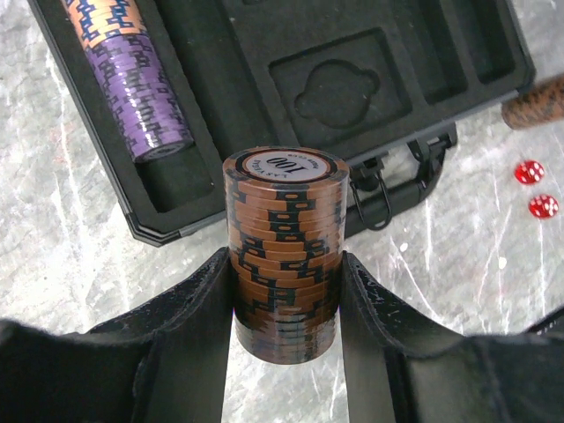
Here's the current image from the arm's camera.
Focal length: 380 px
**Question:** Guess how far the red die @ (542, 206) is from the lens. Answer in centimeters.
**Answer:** Close to 35.9 centimeters.

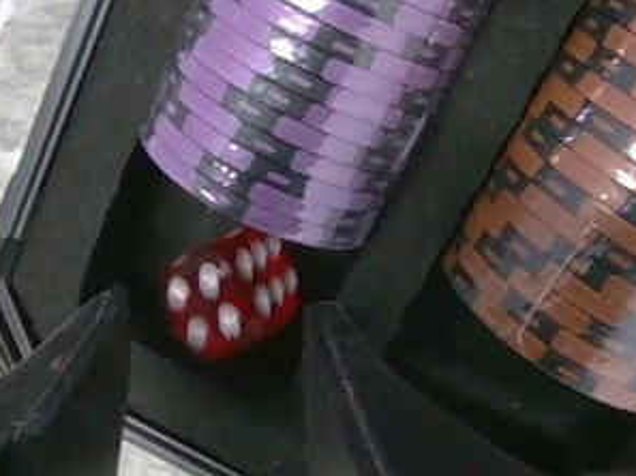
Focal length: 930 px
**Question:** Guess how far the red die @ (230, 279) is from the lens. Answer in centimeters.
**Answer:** Close to 14.9 centimeters.

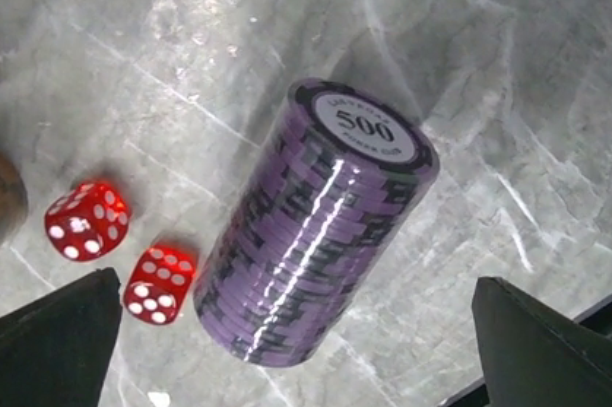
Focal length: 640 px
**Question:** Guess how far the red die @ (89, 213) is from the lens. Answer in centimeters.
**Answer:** Close to 18.1 centimeters.

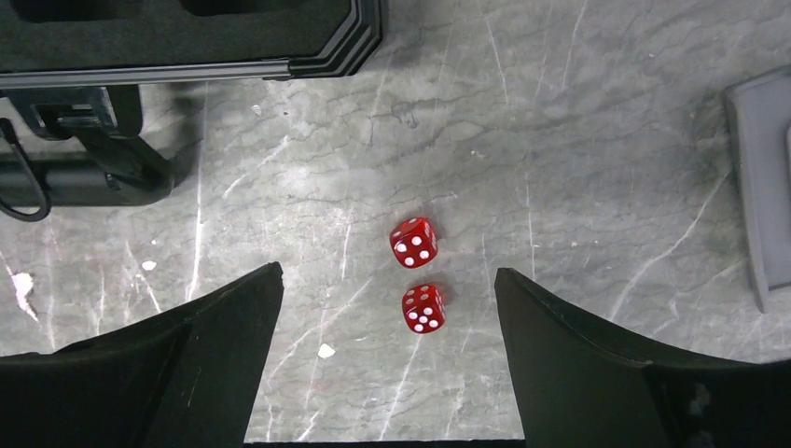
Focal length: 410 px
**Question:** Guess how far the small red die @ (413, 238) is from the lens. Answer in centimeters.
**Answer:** Close to 18.0 centimeters.

